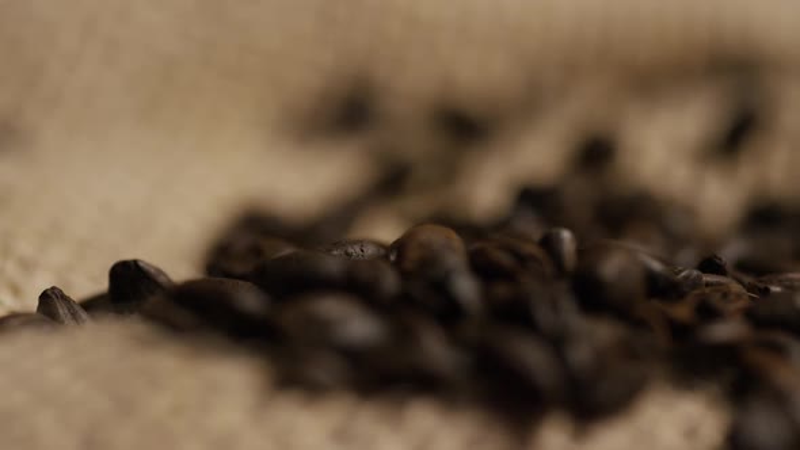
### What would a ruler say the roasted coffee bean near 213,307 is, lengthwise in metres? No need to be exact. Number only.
0.01

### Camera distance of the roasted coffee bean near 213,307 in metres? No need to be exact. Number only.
0.11

